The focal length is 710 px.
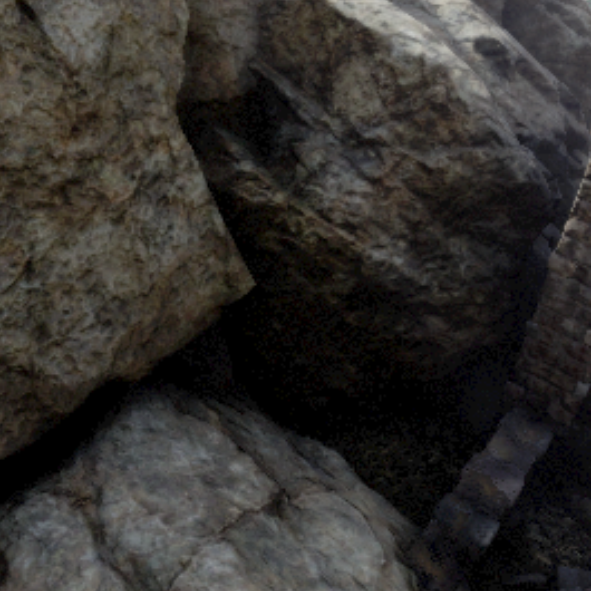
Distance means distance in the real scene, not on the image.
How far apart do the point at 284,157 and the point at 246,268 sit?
6.53 feet

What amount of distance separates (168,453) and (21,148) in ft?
13.3

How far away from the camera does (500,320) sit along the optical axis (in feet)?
41.7

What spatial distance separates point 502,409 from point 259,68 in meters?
7.31

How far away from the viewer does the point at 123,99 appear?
378 inches

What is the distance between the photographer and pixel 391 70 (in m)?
11.3

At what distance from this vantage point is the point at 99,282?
9.38m

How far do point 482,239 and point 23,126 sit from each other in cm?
740

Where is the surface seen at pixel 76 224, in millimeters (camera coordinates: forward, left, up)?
(9154, 2538, 910)

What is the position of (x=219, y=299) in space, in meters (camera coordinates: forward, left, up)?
(10.70, 1.01, -0.02)

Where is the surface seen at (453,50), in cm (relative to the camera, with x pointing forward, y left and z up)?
(1316, -308, 477)

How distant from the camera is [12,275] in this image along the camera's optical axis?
872cm

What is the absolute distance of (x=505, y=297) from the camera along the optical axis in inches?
490

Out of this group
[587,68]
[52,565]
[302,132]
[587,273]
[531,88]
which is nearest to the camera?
[52,565]

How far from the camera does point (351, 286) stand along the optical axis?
38.8ft

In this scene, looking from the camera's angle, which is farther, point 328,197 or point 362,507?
point 328,197

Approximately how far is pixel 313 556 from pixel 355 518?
36.4 inches

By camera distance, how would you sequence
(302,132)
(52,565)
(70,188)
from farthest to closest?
(302,132) → (70,188) → (52,565)

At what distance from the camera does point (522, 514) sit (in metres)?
11.5

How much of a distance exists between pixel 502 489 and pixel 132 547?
5.28m

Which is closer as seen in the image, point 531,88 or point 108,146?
point 108,146

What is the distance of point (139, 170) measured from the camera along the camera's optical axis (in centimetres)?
964

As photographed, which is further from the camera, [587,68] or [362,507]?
[587,68]
